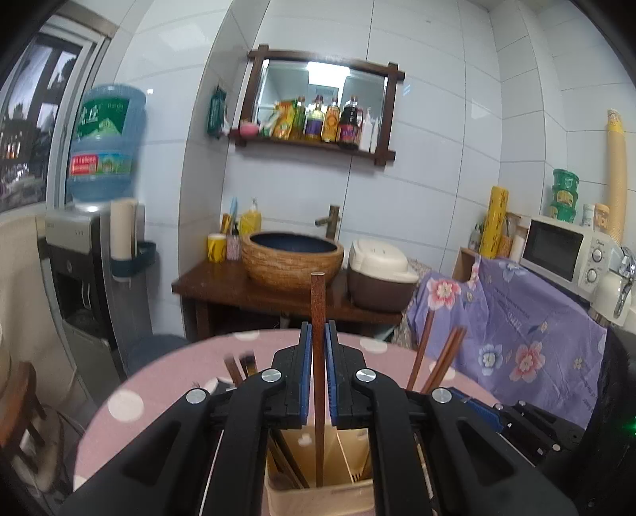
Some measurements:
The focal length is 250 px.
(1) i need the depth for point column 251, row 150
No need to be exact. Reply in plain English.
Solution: About 41 inches from the camera.
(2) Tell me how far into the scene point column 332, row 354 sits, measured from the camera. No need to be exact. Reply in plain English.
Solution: 4 inches from the camera.
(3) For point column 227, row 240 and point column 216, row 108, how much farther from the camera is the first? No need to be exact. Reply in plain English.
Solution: Approximately 12 inches.
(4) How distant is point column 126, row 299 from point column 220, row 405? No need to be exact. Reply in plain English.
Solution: Estimated: 34 inches.
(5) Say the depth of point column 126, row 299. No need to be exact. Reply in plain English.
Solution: The camera is 26 inches from point column 126, row 299.
